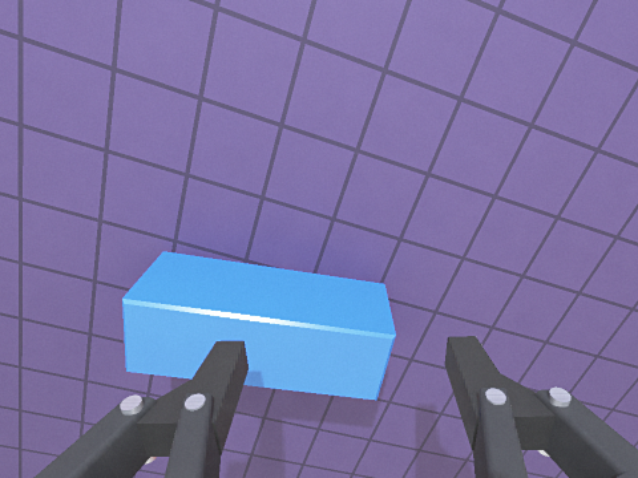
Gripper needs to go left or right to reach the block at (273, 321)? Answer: Left.
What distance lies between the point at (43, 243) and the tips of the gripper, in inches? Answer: 5.4 in.
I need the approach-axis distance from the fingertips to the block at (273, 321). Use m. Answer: 0.019 m.
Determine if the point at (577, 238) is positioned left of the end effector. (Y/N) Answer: N.
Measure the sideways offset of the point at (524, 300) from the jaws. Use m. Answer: Right: 0.082 m.
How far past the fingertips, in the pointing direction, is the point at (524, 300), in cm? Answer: 6.0 cm.
